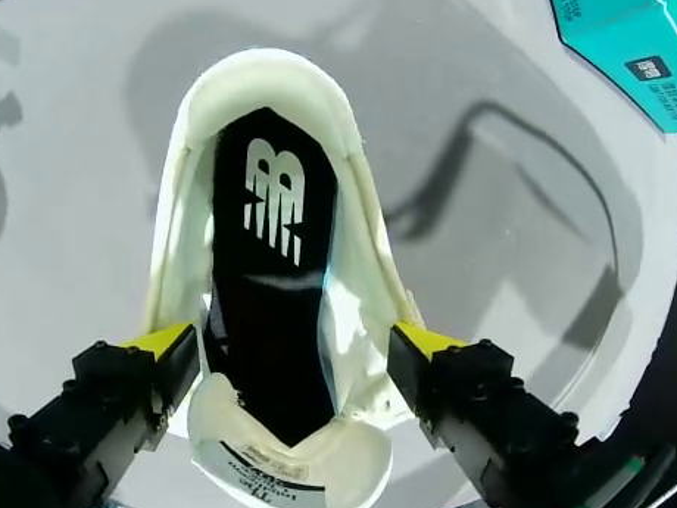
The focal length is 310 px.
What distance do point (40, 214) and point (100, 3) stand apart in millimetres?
171

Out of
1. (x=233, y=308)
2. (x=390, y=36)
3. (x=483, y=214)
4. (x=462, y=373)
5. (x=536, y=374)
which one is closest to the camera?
(x=462, y=373)

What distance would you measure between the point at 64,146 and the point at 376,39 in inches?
9.23

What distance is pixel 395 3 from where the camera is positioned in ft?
0.556

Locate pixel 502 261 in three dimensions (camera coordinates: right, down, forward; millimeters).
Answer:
(136, 9, 233)

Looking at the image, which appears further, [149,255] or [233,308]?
[149,255]

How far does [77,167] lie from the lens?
15.2 centimetres

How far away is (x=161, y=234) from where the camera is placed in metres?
0.095

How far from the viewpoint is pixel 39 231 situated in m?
0.154

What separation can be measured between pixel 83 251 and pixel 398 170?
0.228m

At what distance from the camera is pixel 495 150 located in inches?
8.25

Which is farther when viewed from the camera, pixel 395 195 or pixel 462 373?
pixel 395 195

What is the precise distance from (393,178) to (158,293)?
0.156 meters

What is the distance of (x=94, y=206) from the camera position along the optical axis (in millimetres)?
162

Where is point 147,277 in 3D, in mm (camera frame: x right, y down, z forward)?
(-126, 19, 181)

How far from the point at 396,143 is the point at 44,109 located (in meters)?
0.262

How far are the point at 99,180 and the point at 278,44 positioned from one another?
0.495ft

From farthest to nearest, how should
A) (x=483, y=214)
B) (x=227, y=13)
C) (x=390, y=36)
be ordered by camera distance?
(x=483, y=214), (x=390, y=36), (x=227, y=13)

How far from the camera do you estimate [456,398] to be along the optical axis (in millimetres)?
71

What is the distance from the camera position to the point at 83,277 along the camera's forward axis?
0.170 metres

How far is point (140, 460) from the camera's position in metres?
0.216

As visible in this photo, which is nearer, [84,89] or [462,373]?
[462,373]

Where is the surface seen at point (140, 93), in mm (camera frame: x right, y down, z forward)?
(-126, -102, 151)
